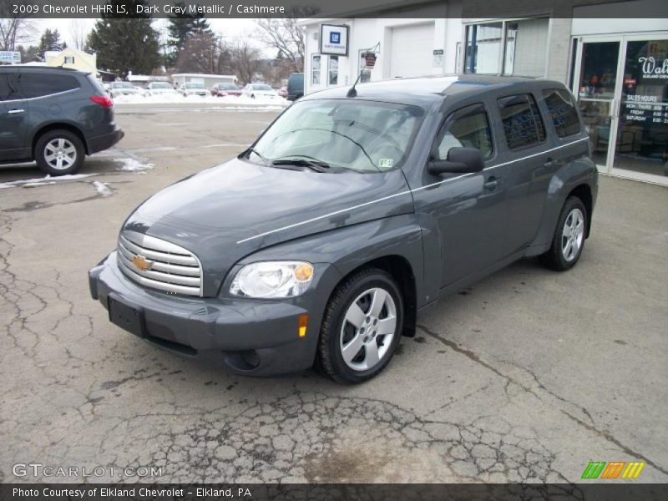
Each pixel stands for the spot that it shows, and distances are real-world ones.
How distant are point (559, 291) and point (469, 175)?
1.63 metres

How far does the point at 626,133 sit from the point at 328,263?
9037mm

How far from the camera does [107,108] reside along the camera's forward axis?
34.8 feet

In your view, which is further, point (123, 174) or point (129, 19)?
point (129, 19)

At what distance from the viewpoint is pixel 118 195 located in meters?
8.95

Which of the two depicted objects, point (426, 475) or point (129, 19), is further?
point (129, 19)

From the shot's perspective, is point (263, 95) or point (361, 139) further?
point (263, 95)

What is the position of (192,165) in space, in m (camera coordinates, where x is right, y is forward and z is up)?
(-2.74, 11.66, 1.64)

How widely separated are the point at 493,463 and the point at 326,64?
77.6 feet

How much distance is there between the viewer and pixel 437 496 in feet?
9.11

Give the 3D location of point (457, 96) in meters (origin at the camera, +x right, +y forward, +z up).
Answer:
(0.90, 4.40, 1.13)

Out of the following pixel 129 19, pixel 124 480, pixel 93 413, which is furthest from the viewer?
pixel 129 19

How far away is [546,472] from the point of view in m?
2.93

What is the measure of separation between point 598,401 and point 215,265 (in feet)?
7.71

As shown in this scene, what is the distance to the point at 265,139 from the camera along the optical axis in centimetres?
493

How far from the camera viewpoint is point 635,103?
1012 centimetres

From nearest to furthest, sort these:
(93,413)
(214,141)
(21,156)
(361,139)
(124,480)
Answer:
(124,480) → (93,413) → (361,139) → (21,156) → (214,141)

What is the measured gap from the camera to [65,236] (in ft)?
22.3

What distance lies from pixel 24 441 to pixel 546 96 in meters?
4.77

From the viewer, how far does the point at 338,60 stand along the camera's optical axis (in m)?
24.2

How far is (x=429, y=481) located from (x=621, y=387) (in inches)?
61.6

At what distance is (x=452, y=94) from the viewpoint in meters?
4.40

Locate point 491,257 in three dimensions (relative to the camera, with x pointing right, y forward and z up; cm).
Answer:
(121, 462, -5)
